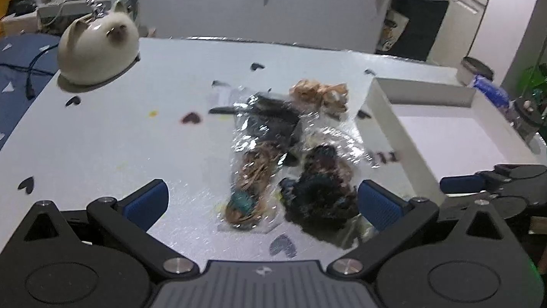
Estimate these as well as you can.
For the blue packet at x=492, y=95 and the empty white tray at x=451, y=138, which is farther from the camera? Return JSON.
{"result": "blue packet"}
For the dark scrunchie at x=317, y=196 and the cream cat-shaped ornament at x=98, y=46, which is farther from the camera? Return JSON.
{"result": "cream cat-shaped ornament"}
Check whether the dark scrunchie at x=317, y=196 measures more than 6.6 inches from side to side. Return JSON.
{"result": false}
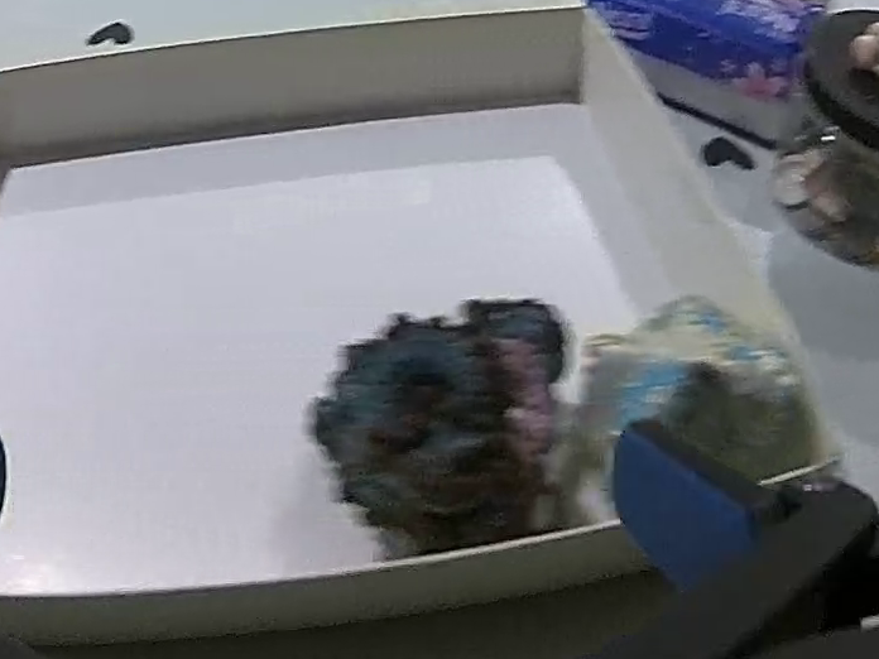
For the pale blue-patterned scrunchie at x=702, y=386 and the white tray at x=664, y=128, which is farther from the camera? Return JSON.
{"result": "white tray"}
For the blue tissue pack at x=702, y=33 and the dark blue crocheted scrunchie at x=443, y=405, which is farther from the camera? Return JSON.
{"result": "blue tissue pack"}
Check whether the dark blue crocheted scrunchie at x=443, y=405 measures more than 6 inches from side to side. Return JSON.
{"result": false}
